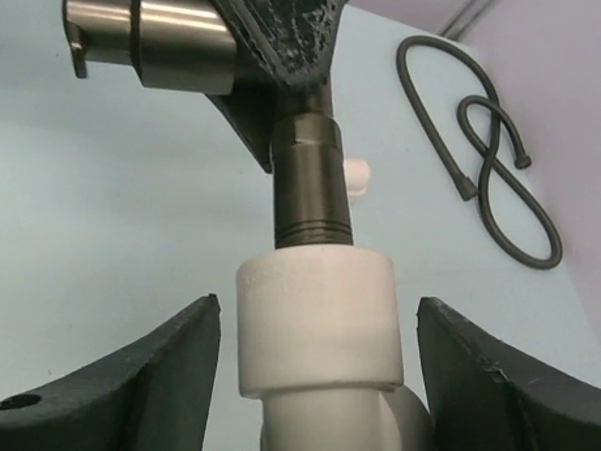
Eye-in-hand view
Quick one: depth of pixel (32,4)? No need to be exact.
Roughly 49 cm.
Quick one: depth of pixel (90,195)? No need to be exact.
Roughly 42 cm.
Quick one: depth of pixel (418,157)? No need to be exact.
Roughly 66 cm.
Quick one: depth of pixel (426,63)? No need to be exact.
Roughly 78 cm.
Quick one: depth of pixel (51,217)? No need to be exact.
Roughly 40 cm.
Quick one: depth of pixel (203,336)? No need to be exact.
Roughly 13 cm.
